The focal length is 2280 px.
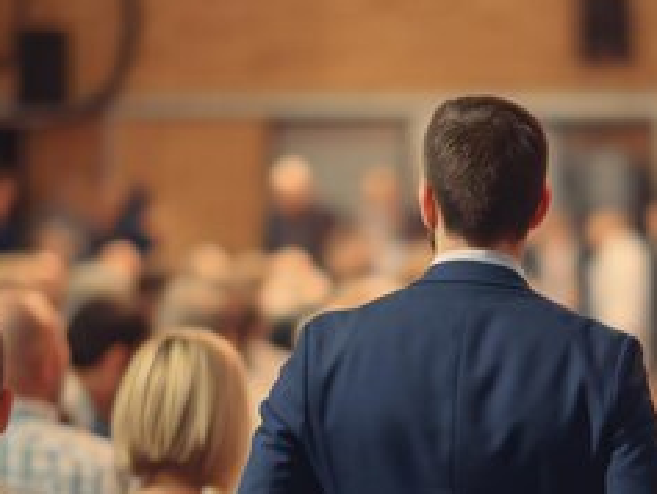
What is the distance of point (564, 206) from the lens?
1594cm

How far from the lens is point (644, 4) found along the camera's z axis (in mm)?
16145

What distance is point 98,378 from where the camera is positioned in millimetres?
5375

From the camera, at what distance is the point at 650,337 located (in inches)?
547

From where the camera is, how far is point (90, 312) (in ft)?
17.5

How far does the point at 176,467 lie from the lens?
11.8 ft

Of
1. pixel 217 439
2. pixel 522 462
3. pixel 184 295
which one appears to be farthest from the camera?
pixel 184 295

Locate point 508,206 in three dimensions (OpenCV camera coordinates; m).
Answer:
(0.19, -0.04, 2.44)

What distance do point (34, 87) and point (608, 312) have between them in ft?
16.0

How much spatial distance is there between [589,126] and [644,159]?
46 cm

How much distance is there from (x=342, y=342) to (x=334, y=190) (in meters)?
14.2

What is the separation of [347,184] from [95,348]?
37.3ft

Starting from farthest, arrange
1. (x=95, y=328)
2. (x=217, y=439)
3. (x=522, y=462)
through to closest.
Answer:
(x=95, y=328) > (x=217, y=439) > (x=522, y=462)

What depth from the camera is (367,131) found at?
16730mm

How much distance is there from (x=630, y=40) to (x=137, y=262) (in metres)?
4.98

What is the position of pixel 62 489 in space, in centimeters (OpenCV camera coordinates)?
(-54, 49, 467)

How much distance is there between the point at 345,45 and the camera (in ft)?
54.0

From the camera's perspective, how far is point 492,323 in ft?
7.91

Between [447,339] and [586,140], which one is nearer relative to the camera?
[447,339]

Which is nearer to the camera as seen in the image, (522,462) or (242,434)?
(522,462)

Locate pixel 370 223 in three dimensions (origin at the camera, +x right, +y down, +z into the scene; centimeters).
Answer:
(27, -15, 1469)

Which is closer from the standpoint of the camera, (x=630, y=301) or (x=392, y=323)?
(x=392, y=323)

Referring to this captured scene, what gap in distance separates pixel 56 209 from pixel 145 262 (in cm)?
246
